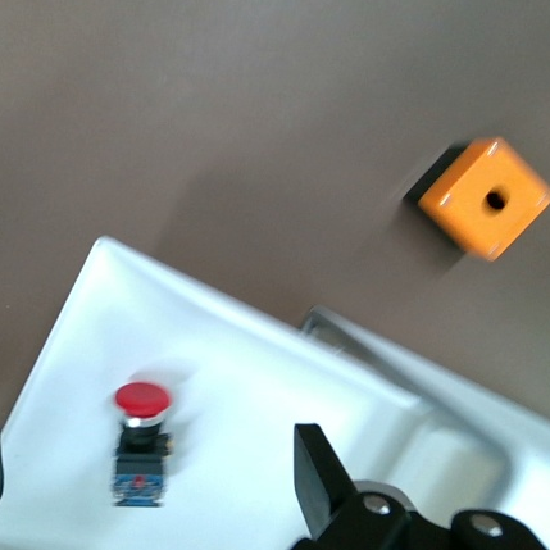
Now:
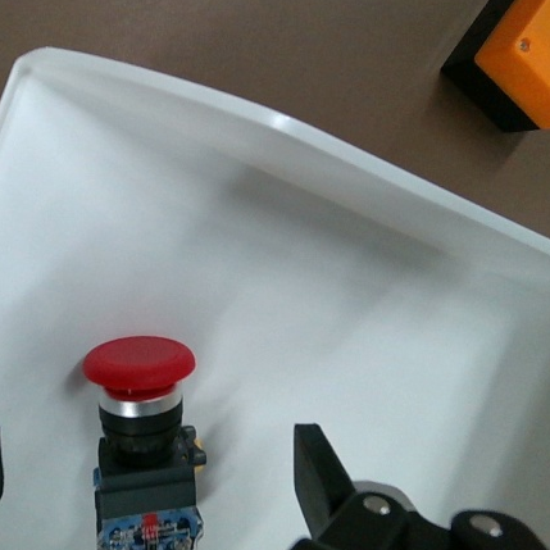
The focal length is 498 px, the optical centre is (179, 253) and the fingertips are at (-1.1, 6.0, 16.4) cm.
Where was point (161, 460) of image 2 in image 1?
[148, 449]
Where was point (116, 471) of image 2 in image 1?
[125, 451]
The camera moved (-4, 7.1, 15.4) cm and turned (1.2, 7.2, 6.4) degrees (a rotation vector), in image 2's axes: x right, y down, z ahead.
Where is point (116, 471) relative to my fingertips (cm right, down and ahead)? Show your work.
In image 1: (125, 451)
Lens distortion: small
With the camera's turn undone = (125, 451) rotated by (-1.2, -7.2, -6.4) degrees = (84, 476)
Disparity in x = 84 - 116 = -32 px
Pixels from centre = 84 - 179 = -95 px
Depth = (focal length · move right - pixels from centre · move ahead) / disparity = (498 · (-4) - (-95) · 15.4) / (-32) = (-1992 - (-1463)) / (-32) = -529 / (-32) = 16.5 cm
Right of the camera = (x - centre x) · depth / focal length = (116 - 179) · 16.5 / 498 = -2.1 cm
Down from the camera = (y - centre y) · depth / focal length = (471 - 253) · 16.5 / 498 = 7.2 cm
From the fingertips = (right, down, depth) - fingertips = (-2.1, 7.2, 16.5) - (-1.1, 6.0, 16.4) = (-1.0, 1.2, 0.1) cm
Between the fingers? maybe
